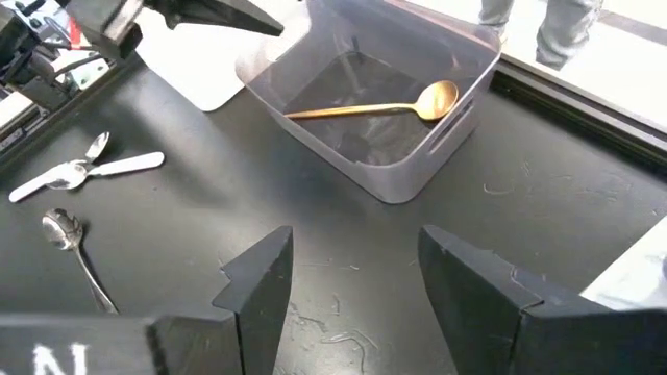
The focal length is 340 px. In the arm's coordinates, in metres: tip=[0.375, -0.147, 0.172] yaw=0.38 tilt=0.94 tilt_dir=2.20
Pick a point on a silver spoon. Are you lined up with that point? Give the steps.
Silver spoon: at (64, 228)
Spot straight below the gripper: (420, 323)
Gap right in the image ~ -0.365 m
Gap up in the image ~ 0.106 m
Image right, in the arm's axes = (cos(yaw), sin(yaw)) = (cos(0.38), sin(0.38)) = (0.929, 0.371)
Image up, in the arm's axes = (-sin(yaw), cos(yaw)) = (-0.371, 0.929)
Move = gap right * image right + gap up * image up = -0.365 * (0.929, 0.371) + 0.106 * (-0.371, 0.929) = (-0.378, -0.037) m
New position = tip + move = (0.375, -0.147) + (-0.378, -0.037) = (-0.003, -0.184) m
Distance to move = sqrt((-0.378)**2 + (-0.037)**2) = 0.380 m
Lined up (within 0.02 m)? 0.380 >= 0.02, so no
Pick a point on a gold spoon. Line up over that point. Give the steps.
Gold spoon: at (439, 97)
Spot straight below the gripper: (420, 323)
Gap right in the image ~ 0.043 m
Gap up in the image ~ 0.189 m
Image right, in the arm's axes = (cos(yaw), sin(yaw)) = (cos(0.38), sin(0.38)) = (0.929, 0.371)
Image up, in the arm's axes = (-sin(yaw), cos(yaw)) = (-0.371, 0.929)
Move = gap right * image right + gap up * image up = 0.043 * (0.929, 0.371) + 0.189 * (-0.371, 0.929) = (-0.030, 0.192) m
New position = tip + move = (0.375, -0.147) + (-0.030, 0.192) = (0.345, 0.045) m
Distance to move = sqrt((-0.030)**2 + 0.192**2) = 0.194 m
Lined up to begin with (within 0.02 m)? 0.194 >= 0.02, so no
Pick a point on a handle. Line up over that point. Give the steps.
Handle: at (144, 161)
Spot straight below the gripper: (420, 323)
Gap right in the image ~ -0.291 m
Gap up in the image ~ 0.185 m
Image right, in the arm's axes = (cos(yaw), sin(yaw)) = (cos(0.38), sin(0.38)) = (0.929, 0.371)
Image up, in the arm's axes = (-sin(yaw), cos(yaw)) = (-0.371, 0.929)
Move = gap right * image right + gap up * image up = -0.291 * (0.929, 0.371) + 0.185 * (-0.371, 0.929) = (-0.339, 0.064) m
New position = tip + move = (0.375, -0.147) + (-0.339, 0.064) = (0.036, -0.083) m
Distance to move = sqrt((-0.339)**2 + 0.064**2) = 0.345 m
Lined up to begin with (within 0.02 m)? 0.345 >= 0.02, so no
